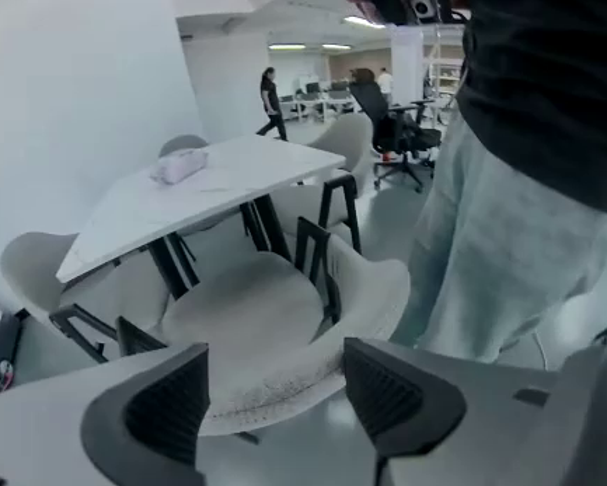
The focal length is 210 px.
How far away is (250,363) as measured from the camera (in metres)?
0.43

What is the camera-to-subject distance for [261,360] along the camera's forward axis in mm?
432

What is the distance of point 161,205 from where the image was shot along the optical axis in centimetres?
42.0

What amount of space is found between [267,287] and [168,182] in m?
0.42

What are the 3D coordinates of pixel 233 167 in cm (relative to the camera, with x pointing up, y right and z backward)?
(21.6, -19.6, -55.5)

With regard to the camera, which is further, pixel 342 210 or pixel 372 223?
pixel 372 223

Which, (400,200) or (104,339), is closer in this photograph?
(104,339)

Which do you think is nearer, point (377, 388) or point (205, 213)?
point (377, 388)

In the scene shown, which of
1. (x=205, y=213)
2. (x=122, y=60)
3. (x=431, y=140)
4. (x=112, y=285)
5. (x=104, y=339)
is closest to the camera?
(x=205, y=213)

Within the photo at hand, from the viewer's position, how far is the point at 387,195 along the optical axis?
1.72m

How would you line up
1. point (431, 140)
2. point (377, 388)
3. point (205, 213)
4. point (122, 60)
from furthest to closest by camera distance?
point (431, 140) → point (122, 60) → point (205, 213) → point (377, 388)

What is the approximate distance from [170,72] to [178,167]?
1.38 metres

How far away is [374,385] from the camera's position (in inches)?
2.64

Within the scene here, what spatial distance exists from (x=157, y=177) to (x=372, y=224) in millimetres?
1318

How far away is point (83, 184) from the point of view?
3.400 feet

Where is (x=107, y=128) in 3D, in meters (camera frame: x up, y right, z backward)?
(0.823, -1.373, -1.003)

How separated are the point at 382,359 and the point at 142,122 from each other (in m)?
1.89

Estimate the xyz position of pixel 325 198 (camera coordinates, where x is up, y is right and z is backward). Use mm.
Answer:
(152, 77, -709)

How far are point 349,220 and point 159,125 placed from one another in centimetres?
157.6

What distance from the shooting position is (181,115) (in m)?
1.35

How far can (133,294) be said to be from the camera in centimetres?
61.2

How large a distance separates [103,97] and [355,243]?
1.87 metres

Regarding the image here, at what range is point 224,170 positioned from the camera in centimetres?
54.9
